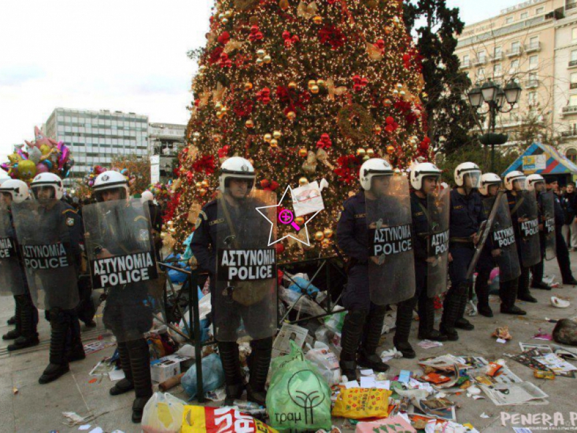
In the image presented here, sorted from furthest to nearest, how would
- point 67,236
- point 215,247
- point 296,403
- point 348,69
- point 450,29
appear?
point 450,29, point 348,69, point 67,236, point 215,247, point 296,403

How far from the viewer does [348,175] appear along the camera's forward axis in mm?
6022

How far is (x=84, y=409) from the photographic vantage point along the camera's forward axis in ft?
11.8

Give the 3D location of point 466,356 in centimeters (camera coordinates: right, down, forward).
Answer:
(196, 154, 442)

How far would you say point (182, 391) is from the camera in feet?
12.7

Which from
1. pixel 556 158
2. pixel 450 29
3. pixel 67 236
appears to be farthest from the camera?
pixel 450 29

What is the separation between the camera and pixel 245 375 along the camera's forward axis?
13.1 ft

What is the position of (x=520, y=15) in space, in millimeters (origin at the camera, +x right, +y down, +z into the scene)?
(36351, -31448, 62936)

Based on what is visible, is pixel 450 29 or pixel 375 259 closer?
pixel 375 259

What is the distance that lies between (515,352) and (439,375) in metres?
1.26

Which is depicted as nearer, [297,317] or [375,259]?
[375,259]

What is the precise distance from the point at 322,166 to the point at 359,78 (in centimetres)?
148

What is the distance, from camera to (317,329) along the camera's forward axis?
5.02 metres

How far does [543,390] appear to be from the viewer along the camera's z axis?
3633 mm

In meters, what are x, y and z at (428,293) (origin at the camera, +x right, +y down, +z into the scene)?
(1.64, 0.91, 4.72)

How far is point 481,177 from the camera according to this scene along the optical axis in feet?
19.3

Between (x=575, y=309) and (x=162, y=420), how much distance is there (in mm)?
6260

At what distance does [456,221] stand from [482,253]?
86 cm

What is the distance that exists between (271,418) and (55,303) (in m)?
2.56

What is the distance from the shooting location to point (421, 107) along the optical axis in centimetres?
702

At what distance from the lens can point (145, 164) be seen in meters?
43.7

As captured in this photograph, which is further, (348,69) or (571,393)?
(348,69)

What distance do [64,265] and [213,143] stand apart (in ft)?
9.87
